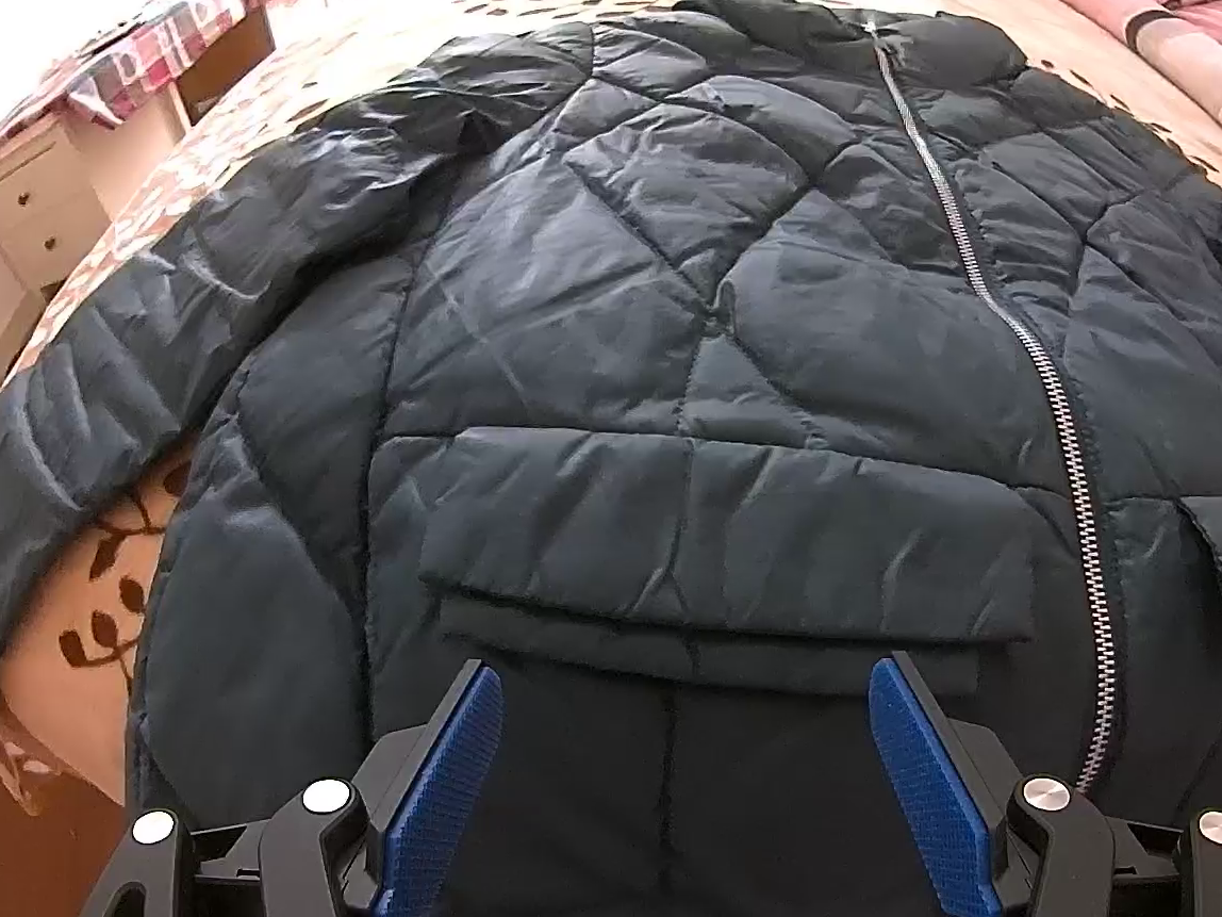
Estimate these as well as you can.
the flap pocket at column 691, row 559 real width (centimeters) ... 5.6
distance from camera to the flap pocket at column 691, row 559 (centimeters) ... 14.1
